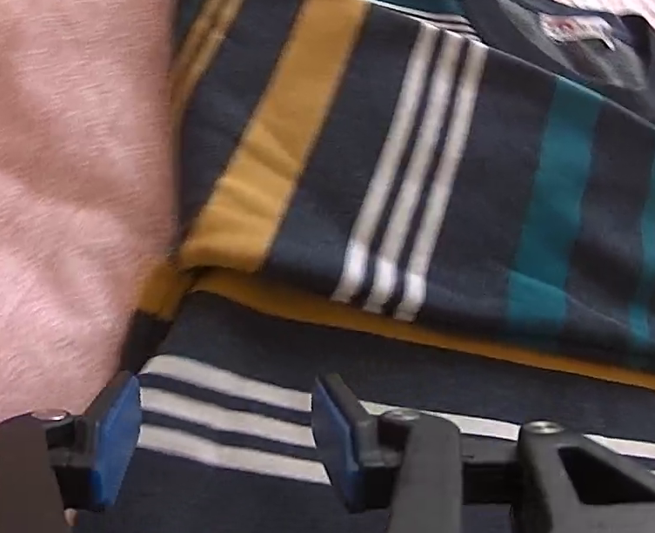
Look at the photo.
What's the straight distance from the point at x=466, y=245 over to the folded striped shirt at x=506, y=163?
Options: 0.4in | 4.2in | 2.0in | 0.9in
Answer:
2.0in
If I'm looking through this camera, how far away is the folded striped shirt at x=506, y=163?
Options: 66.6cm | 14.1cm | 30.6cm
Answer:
30.6cm
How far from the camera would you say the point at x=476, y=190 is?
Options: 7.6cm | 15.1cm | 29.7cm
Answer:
29.7cm
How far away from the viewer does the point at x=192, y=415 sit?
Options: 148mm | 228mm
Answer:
228mm
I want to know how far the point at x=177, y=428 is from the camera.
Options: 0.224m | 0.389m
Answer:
0.224m
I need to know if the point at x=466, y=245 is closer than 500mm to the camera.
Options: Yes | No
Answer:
Yes
